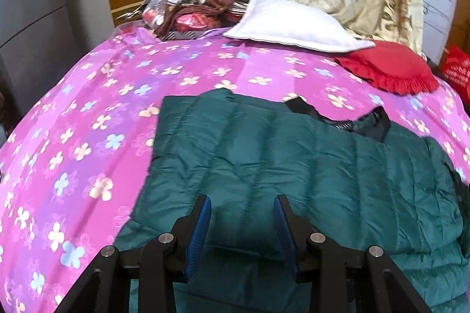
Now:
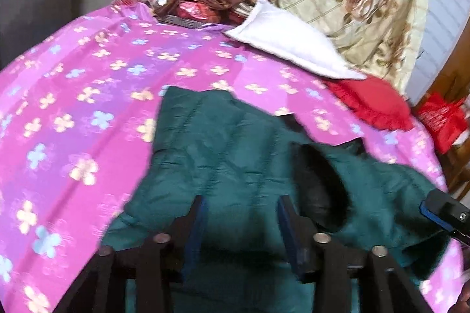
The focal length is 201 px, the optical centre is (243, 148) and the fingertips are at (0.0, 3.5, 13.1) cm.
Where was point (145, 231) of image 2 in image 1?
[150, 234]
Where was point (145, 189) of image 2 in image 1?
[144, 195]
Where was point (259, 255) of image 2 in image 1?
[264, 250]
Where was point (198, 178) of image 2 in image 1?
[192, 178]
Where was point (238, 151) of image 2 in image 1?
[233, 145]
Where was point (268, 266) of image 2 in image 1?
[275, 261]
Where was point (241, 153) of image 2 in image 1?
[237, 147]
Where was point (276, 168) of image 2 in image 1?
[276, 156]
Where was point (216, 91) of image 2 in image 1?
[211, 92]
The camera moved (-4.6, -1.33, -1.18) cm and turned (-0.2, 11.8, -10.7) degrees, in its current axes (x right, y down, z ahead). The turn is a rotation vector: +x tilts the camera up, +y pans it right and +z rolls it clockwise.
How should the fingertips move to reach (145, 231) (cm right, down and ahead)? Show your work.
In image 1: (150, 234)
Lens distortion: too large to triangulate
Depth by eye ≈ 14.8 cm
Right of the camera ≈ -8.5 cm
Down from the camera ≈ 7.2 cm
From the fingertips = (right, down, depth) - fingertips = (-8.5, 7.2, 14.8) - (0.0, 3.5, 13.1) = (-8.5, 3.7, 1.7) cm
Would the fingertips close on that exact spot? no
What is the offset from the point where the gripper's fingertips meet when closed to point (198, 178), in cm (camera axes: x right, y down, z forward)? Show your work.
In image 1: (192, 178)
Lens distortion: small
Without the rotation = (192, 178) rotated by (0.2, -11.8, 10.7) degrees = (140, 165)
Shift in x = 140 - 198 = -58 px
Pixels from centre = 140 - 243 = -103 px
Depth = (focal length × move right - pixels from centre × move ahead) / shift = (201 × (-4.6) - (-103) × (-1.18)) / (-58) = (-924.6 - 121.54) / (-58) = -1046.14 / (-58) = 18.0 cm
Right of the camera = (x - centre x) × depth / focal length = (198 - 243) × 18.0 / 201 = -4.0 cm
Down from the camera = (y - centre y) × depth / focal length = (178 - 148) × 18.0 / 201 = 2.7 cm
From the fingertips = (right, down, depth) - fingertips = (-4.0, 2.7, 18.0) - (0.0, 3.5, 13.1) = (-4.0, -0.8, 4.9) cm
Would the fingertips close on that exact spot? no
